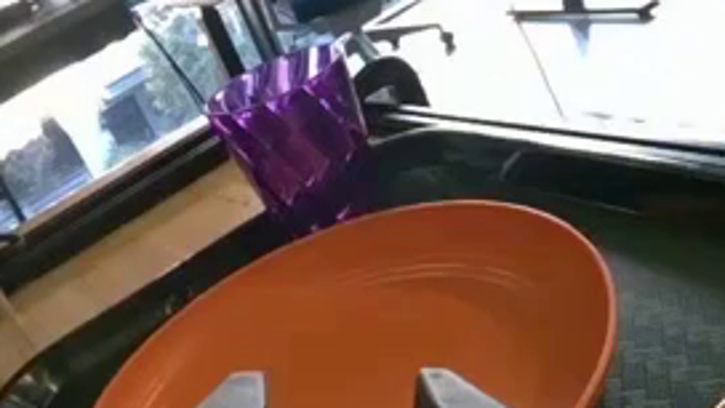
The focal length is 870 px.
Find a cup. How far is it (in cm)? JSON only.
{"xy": [283, 113], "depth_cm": 49.7}
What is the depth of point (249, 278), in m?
0.488
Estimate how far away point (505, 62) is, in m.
3.107
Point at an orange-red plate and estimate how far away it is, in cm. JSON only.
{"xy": [459, 286], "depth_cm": 42.9}
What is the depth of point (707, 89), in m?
2.340
